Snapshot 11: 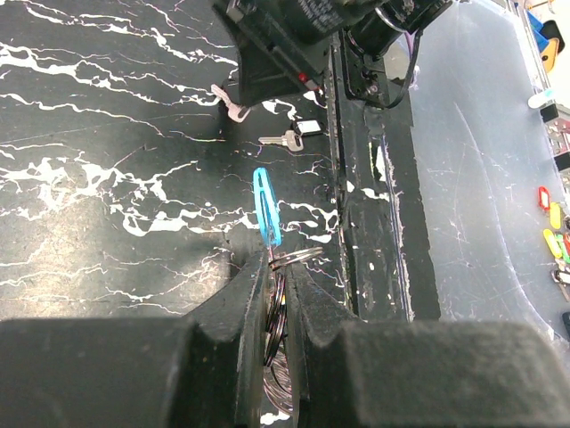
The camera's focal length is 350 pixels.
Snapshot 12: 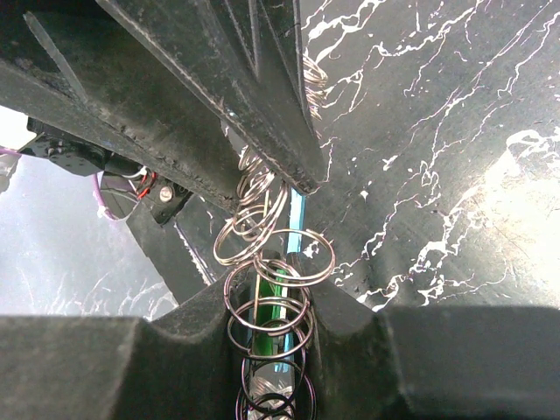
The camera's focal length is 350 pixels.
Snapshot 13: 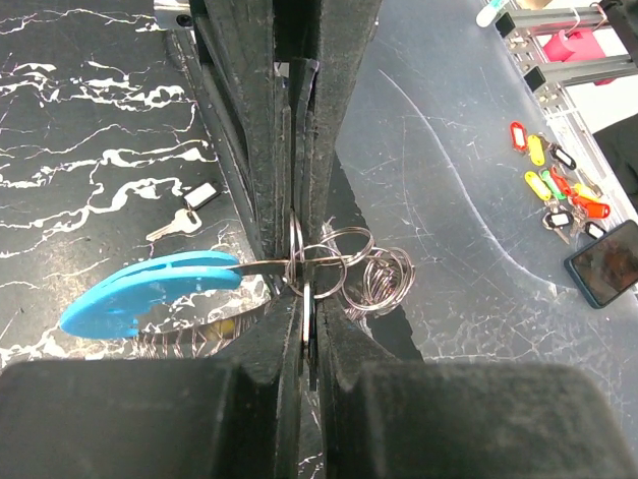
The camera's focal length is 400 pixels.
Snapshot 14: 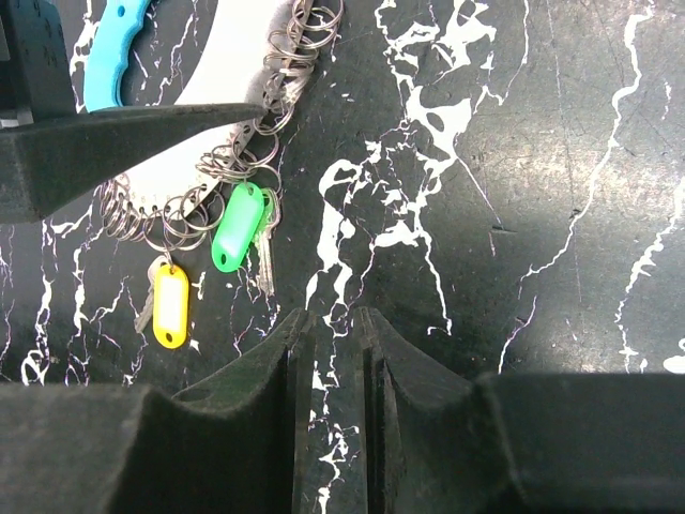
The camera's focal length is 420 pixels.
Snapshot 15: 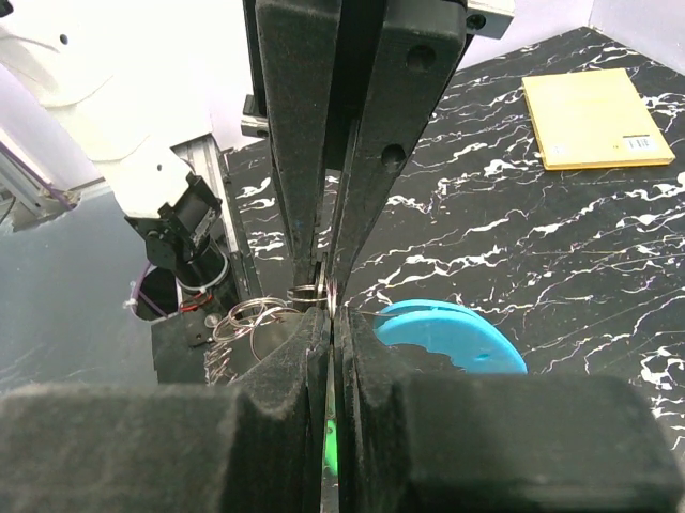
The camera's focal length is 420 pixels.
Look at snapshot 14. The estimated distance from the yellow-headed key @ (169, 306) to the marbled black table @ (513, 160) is 188 mm.
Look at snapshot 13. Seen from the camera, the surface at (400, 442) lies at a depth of 29 mm.
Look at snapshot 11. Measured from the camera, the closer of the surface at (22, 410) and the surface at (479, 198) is the surface at (22, 410).
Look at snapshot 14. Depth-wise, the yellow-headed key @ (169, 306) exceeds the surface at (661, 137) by 89 mm.
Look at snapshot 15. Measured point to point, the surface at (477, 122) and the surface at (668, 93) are 274 mm apart.
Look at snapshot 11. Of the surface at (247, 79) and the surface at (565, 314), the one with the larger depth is the surface at (565, 314).
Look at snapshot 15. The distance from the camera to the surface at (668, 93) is 612 mm.
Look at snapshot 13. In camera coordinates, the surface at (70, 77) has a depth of 401 mm.
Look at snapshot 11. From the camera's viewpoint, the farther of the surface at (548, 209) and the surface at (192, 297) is the surface at (548, 209).
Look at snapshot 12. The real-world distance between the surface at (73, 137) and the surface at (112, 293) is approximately 217 mm.
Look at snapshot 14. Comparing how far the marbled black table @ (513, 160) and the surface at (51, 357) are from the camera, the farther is the surface at (51, 357).
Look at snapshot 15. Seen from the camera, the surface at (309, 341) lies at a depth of 107 mm.
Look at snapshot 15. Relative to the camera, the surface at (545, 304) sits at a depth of 436 mm.
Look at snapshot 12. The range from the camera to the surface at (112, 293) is 448 mm.
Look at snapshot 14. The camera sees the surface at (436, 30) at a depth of 170 mm.
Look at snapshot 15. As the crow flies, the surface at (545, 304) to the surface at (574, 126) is 300 mm.
